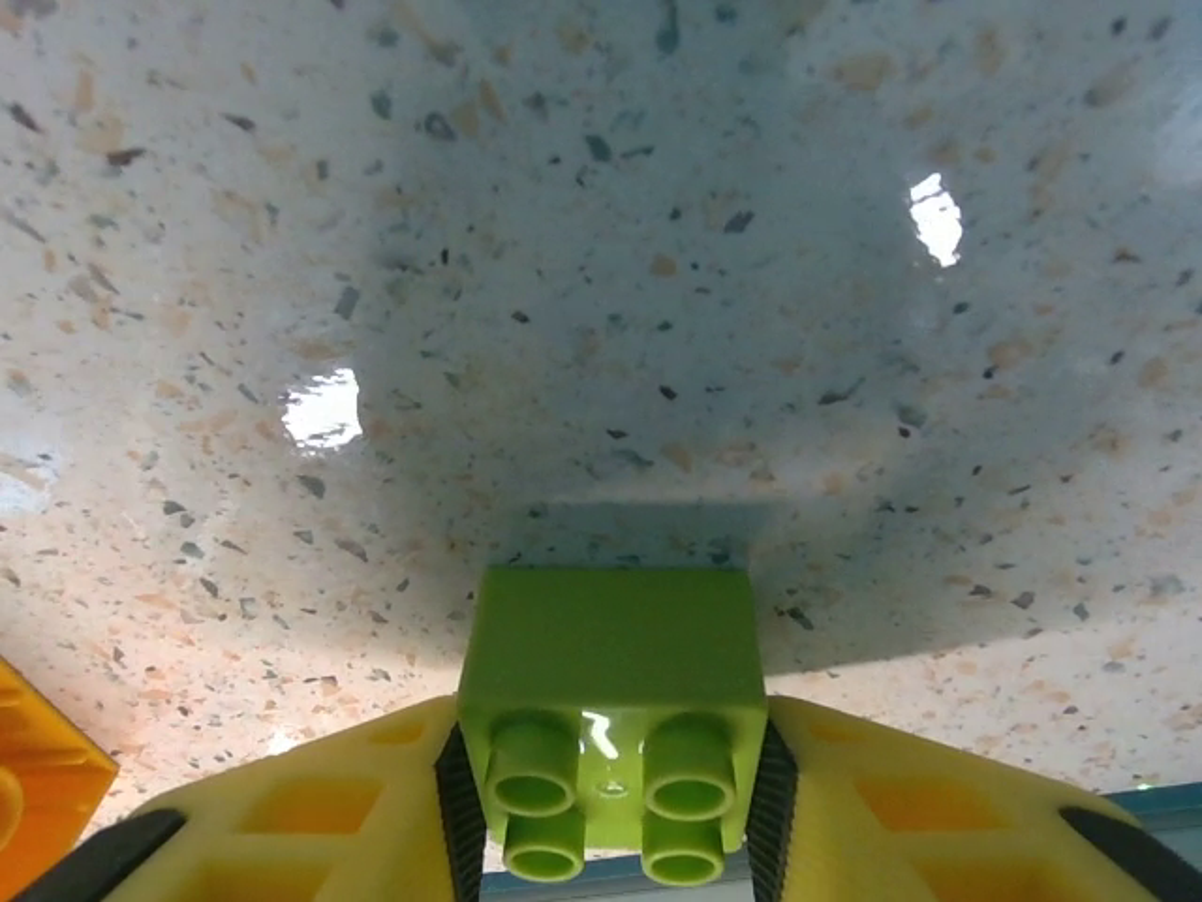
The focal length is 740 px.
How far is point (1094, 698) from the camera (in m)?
0.10
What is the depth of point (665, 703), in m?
0.07
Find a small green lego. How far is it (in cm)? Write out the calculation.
Position in the image: (615, 705)
Edge pixels: (462, 727), (763, 727)
Span in pixels = 763 − 462 = 301 px
True span ≈ 3.2 cm
Distance from the camera = focal length × true span ÷ span in pixels = 740 × 3.2 ÷ 301 = 7.9 cm
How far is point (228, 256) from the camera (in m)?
0.07
